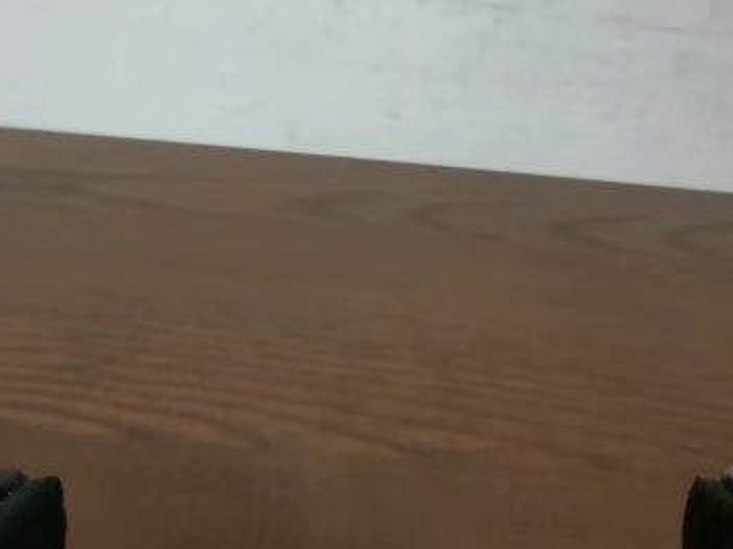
I want to know how far the spot at (x=364, y=460) is from the camera. In cm, please. Format: JSON
Answer:
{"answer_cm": 32.0}
the depth at the spot at (x=711, y=284)? In cm, please. Format: JSON
Answer:
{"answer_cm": 47.9}
Guess how far the spot at (x=117, y=447) is from the lens. In cm, please. Format: JSON
Answer:
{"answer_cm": 31.5}
Checking: how far is the spot at (x=117, y=447) from the spot at (x=9, y=168)? In cm, please. Format: JSON
Answer:
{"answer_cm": 33.1}
Depth to the spot at (x=470, y=19), please. In cm, please. Format: JSON
Answer:
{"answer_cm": 55.4}
